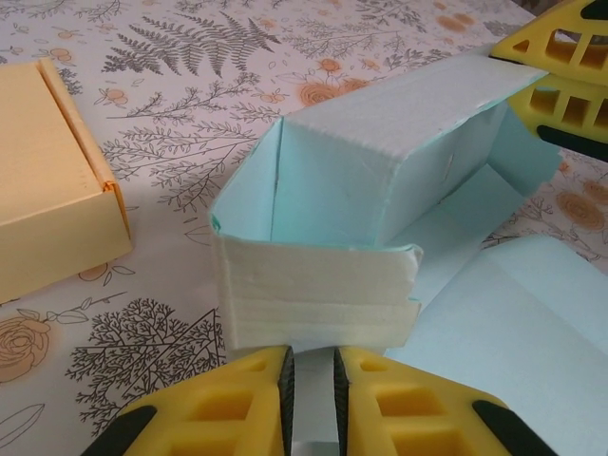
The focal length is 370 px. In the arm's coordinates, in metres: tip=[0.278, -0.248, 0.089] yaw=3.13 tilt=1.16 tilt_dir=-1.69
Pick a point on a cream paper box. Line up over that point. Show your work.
Cream paper box: pixel (64, 225)
Going straight down, the gripper lands at: (314, 364)
Offset right in the image ≈ -0.092 m
Offset up in the image ≈ 0.061 m
Image right, in the arm's axes = (cos(yaw), sin(yaw)) = (cos(3.13), sin(3.13)) = (-1.000, 0.012)
Image up, in the arm's axes = (-sin(yaw), cos(yaw)) = (-0.012, -1.000)
Move = offset right * image right + offset up * image up = -0.092 * (-1.000, 0.012) + 0.061 * (-0.012, -1.000) = (0.091, -0.062) m
New position = tip + move = (0.278, -0.248) + (0.091, -0.062) = (0.369, -0.310) m
Distance to move = sqrt(0.091^2 + (-0.062)^2) = 0.110 m
Lined up to begin with (within 0.02 m)? 0.110 >= 0.02, so no
